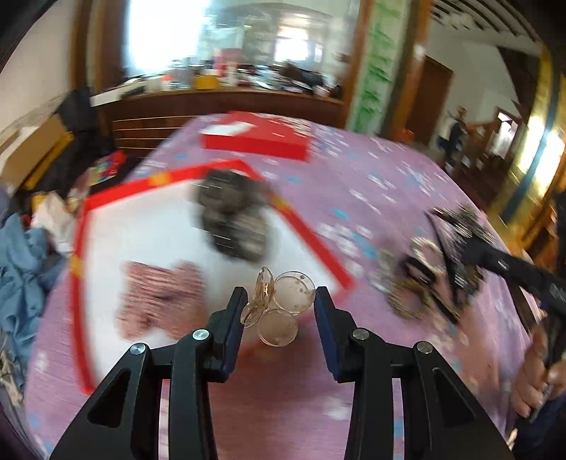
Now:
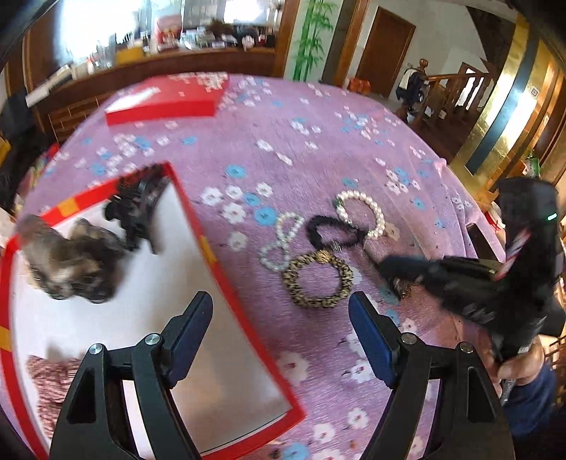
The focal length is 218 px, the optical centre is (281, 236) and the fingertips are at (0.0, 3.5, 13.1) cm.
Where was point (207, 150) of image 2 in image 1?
[310, 191]
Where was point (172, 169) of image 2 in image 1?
[287, 202]
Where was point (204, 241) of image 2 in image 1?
[334, 265]
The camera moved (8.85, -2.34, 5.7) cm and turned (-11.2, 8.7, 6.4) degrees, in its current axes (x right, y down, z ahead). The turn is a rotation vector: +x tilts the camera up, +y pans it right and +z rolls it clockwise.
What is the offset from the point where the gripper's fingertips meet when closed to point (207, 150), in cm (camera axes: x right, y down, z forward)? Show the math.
In image 1: (310, 191)
Lens distortion: too large to triangulate
Depth ≈ 27.3 cm
Right of the camera ≈ -10.2 cm
Down from the camera ≈ -12.0 cm
From the fingertips = (right, down, depth) - fingertips = (-10.2, -12.0, 27.3) - (0.0, 3.5, 13.1) = (-10.2, -15.5, 14.2) cm
Would closing now pinch that exact spot? no
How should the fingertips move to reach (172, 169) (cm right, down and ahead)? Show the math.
In image 1: (287, 202)
Lens distortion: too large to triangulate
Depth ≈ 20.3 cm
Right of the camera ≈ -11.7 cm
Down from the camera ≈ -7.2 cm
From the fingertips = (right, down, depth) - fingertips = (-11.7, -7.2, 20.3) - (0.0, 3.5, 13.1) = (-11.7, -10.7, 7.2) cm
Would closing now pinch that exact spot? no
